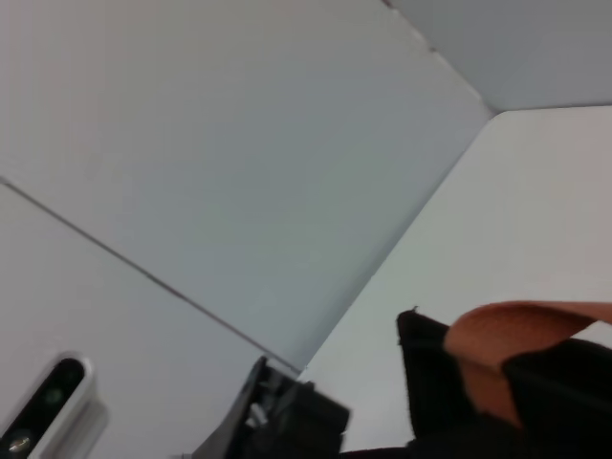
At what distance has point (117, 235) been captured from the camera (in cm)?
62.5

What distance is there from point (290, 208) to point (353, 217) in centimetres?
8.3

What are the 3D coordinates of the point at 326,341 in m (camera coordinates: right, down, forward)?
(0.017, 0.137, 0.713)

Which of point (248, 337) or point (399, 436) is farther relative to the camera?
point (248, 337)

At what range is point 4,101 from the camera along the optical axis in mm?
568

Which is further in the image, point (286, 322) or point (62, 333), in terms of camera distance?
point (286, 322)

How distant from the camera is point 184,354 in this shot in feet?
2.203

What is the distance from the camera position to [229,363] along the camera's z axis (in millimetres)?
693

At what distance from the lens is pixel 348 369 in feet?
2.090

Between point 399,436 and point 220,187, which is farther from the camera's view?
point 220,187

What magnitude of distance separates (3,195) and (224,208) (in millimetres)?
221

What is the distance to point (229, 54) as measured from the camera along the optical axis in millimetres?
629

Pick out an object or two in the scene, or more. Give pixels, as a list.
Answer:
- strap (516, 330)

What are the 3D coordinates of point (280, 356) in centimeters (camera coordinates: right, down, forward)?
(-3.9, 15.4, 71.4)

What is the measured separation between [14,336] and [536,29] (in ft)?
1.996

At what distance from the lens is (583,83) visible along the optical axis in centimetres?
58.0

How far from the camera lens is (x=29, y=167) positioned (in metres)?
0.586

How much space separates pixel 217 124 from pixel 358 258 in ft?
0.783
